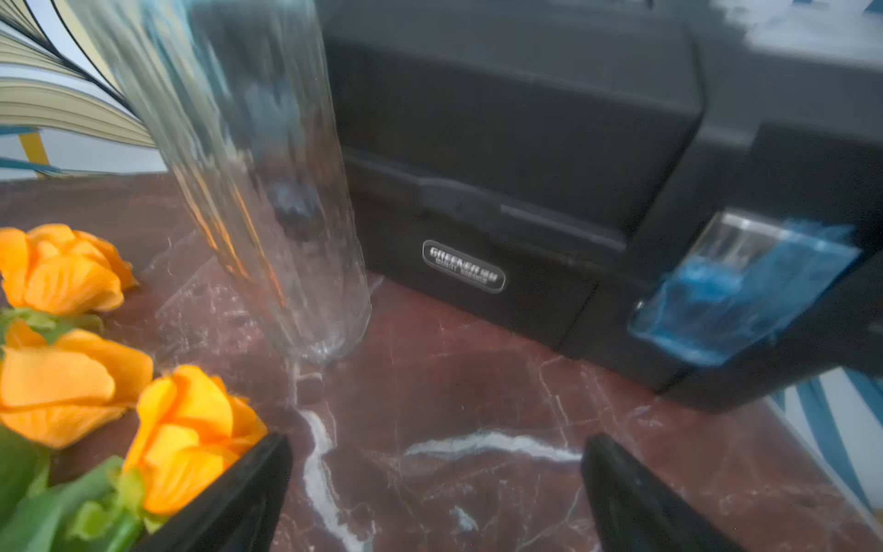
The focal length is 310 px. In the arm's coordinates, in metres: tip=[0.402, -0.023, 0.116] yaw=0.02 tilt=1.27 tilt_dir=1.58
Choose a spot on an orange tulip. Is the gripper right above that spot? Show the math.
Orange tulip: pixel (65, 273)
Where the gripper would land: (426, 523)
Error right in the image ≈ -0.254 m
Error up in the image ≈ 0.116 m
Image right, in the arm's axes = (cos(yaw), sin(yaw)) = (cos(0.02), sin(0.02)) = (1.000, 0.020)
Image up, in the arm's axes = (-sin(yaw), cos(yaw)) = (-0.020, 1.000)
Move = error right × image right + error up × image up = -0.254 × (1.000, 0.020) + 0.116 × (-0.020, 1.000) = (-0.256, 0.111) m
Target = tip + move = (0.402, -0.023) + (-0.256, 0.111) = (0.146, 0.088) m
Length of the move = √((-0.256)² + 0.111²) = 0.279 m
Lined up (within 0.02 m)? 0.279 ≥ 0.02, so no
